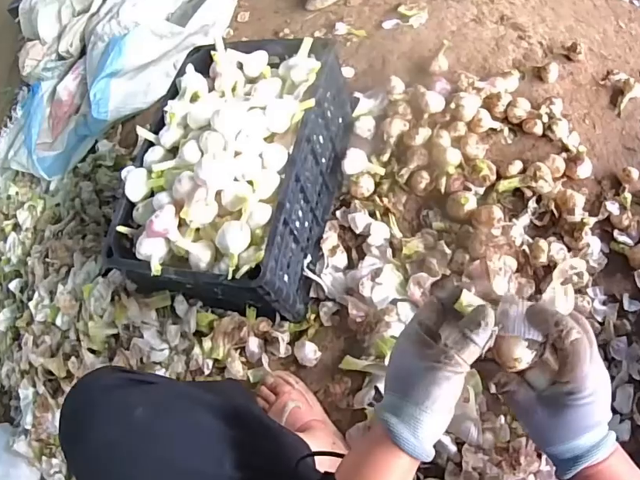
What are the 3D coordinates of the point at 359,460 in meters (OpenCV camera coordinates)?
(0.024, 0.165, 0.333)

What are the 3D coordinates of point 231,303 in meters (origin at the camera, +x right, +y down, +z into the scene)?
(-0.152, 0.102, 0.795)

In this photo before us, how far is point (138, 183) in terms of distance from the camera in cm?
70.7

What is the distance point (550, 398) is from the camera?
0.317m

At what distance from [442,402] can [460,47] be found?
87.8cm

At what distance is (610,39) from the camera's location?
0.957 m

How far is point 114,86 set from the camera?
0.970 metres

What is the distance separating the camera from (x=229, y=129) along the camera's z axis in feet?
2.249

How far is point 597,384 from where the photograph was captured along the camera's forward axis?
310 mm

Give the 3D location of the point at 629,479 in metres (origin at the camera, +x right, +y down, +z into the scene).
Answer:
(0.237, 0.187, 0.279)

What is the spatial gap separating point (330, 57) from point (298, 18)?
47.4 cm

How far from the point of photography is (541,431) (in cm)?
30.9

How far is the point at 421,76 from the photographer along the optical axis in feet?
3.156

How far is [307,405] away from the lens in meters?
0.739
